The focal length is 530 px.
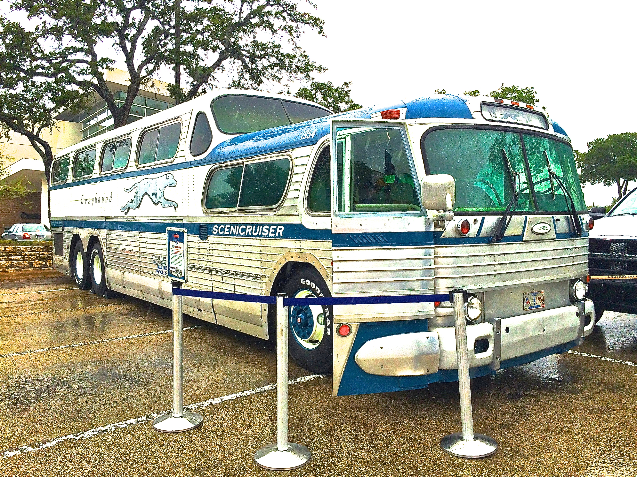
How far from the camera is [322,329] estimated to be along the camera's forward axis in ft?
16.9

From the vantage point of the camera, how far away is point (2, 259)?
16.8 metres

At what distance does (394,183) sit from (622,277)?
146 inches

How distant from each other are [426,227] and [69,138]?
43989 millimetres

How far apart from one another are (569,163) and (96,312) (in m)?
7.94

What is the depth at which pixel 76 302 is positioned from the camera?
10.5 m

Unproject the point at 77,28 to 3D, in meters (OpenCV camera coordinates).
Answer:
(-8.62, -7.51, 19.02)

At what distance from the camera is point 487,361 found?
429cm

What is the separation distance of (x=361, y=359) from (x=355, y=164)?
156 centimetres

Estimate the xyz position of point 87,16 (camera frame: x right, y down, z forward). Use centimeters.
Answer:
(-816, -788, 1883)

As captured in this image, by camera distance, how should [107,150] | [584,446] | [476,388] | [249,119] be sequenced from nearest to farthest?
[584,446], [476,388], [249,119], [107,150]

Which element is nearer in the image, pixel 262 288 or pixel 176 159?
pixel 262 288

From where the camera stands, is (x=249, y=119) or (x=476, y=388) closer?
(x=476, y=388)

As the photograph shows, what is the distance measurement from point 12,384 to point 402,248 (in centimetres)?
432

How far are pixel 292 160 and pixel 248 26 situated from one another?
17.7 m

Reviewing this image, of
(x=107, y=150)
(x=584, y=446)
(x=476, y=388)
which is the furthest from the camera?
(x=107, y=150)

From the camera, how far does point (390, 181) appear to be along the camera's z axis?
4.38 meters

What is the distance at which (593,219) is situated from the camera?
797cm

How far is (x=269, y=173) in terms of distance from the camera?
231 inches

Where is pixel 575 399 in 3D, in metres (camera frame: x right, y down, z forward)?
(2.32, 1.45, 4.80)

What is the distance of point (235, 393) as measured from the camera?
16.8ft

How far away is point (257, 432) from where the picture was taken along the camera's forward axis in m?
4.19

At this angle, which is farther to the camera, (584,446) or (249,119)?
(249,119)
